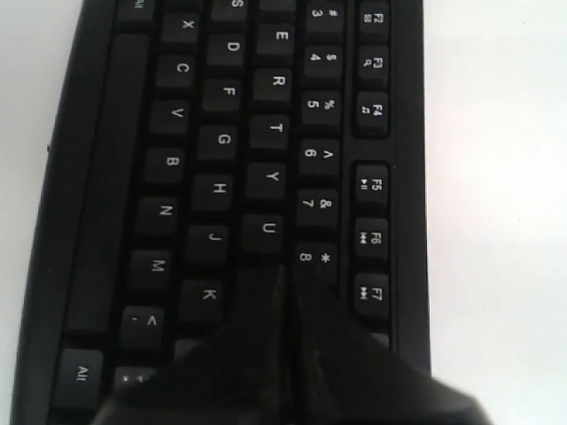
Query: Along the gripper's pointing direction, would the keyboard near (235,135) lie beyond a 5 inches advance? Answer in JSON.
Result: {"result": false}
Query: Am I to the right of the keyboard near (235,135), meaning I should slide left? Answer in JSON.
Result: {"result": true}
